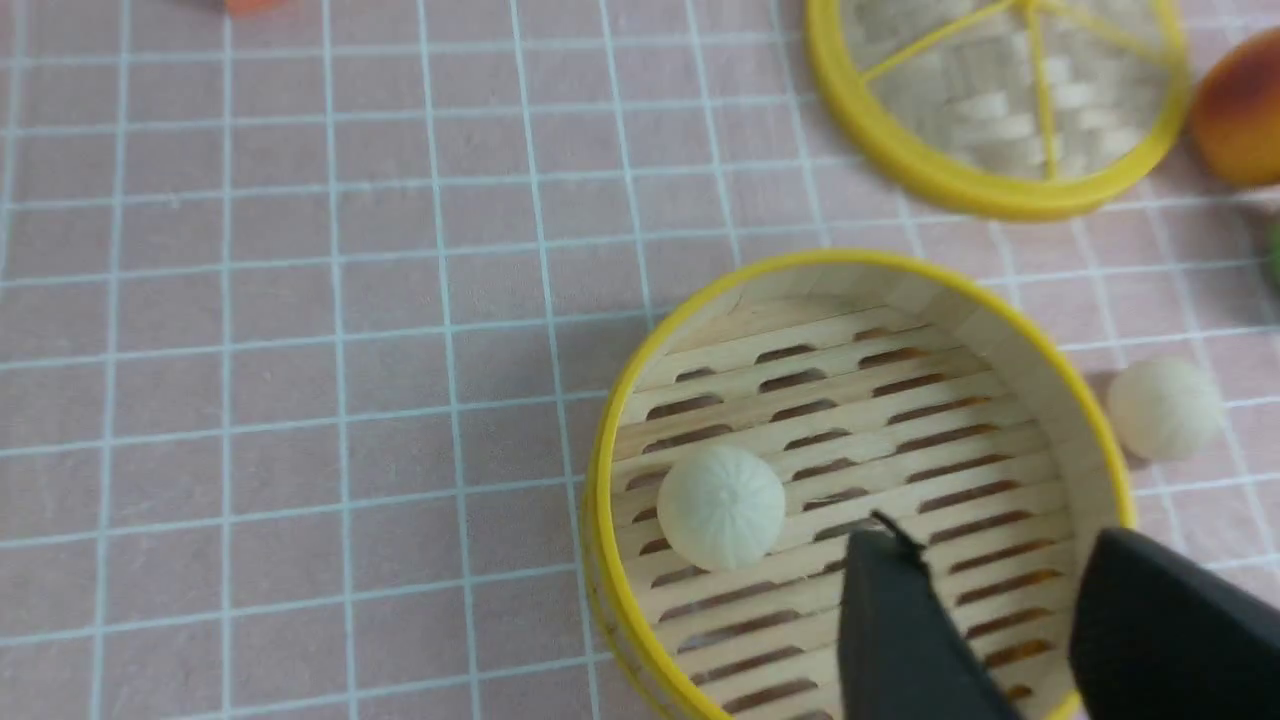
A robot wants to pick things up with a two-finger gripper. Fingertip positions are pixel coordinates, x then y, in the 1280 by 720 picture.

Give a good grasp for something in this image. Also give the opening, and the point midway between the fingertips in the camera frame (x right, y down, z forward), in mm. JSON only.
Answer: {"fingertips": [[657, 446], [769, 585]], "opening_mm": 72, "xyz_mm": [28, 59, 370]}

